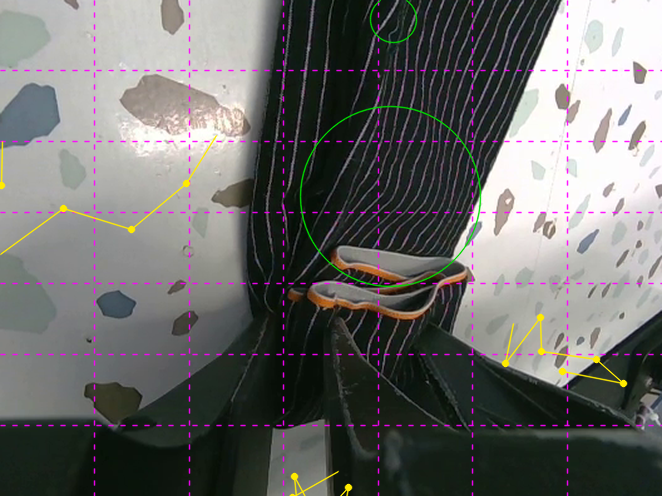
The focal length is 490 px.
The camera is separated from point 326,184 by 13.8 cm.
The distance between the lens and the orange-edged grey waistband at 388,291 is 15.9 cm.
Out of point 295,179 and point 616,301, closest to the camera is point 295,179.
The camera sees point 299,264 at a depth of 14.3 cm.
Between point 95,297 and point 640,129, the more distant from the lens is point 640,129.
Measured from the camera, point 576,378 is 35.8 cm away.
